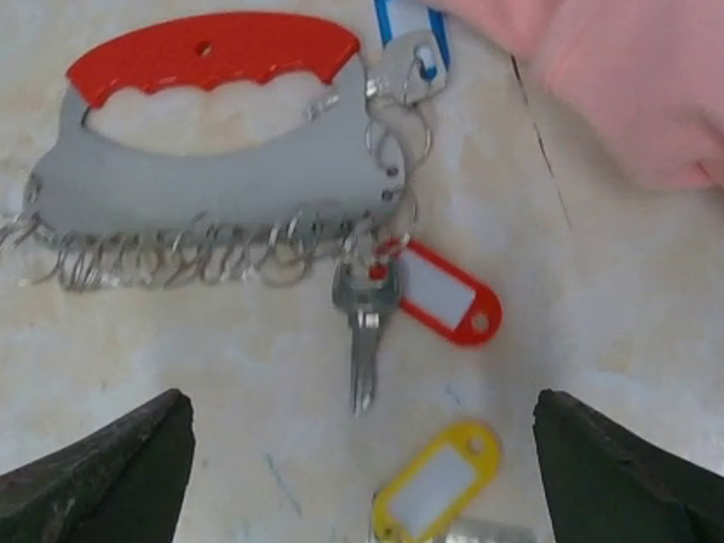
Q1. Which side should the gripper move toward to increase its distance from the curved red grip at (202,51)?
A1. right

Q2. State whether the fingertips appear to the right or left of the yellow-tagged key at (417,505) in the image.
A2. left

Q3. Against the blue-tagged key at (403,16), is the curved red grip positioned right or left in this shot?
A3. left

